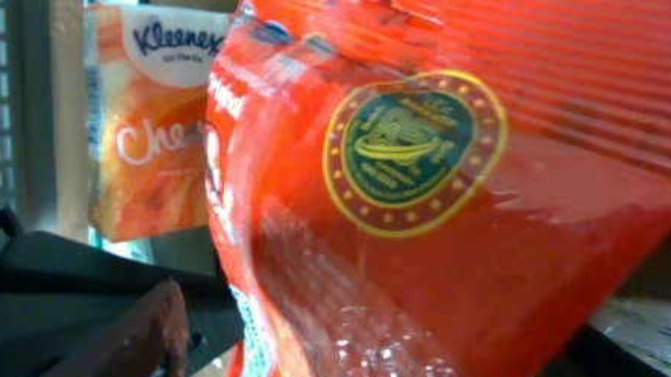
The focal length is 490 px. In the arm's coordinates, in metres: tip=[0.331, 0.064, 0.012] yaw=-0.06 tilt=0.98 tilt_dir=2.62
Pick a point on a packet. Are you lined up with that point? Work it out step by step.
Packet: pixel (489, 94)
Spot straight below the gripper: (324, 317)
Error right in the picture ~ 0.025 m
Error up in the picture ~ 0.043 m
Picture right, in the arm's axes = (cos(yaw), sin(yaw)) = (cos(-0.06), sin(-0.06)) = (0.998, -0.060)
Picture up, in the arm's axes = (-sin(yaw), cos(yaw)) = (0.060, 0.998)
Move = error right * picture right + error up * picture up = 0.025 * (0.998, -0.060) + 0.043 * (0.060, 0.998) = (0.028, 0.041) m
Goal = tip + move = (0.331, 0.064) + (0.028, 0.041) = (0.359, 0.105) m
Length of the move = sqrt(0.028**2 + 0.041**2) = 0.050 m
Lined up (within 0.02 m)? 0.050 >= 0.02, so no
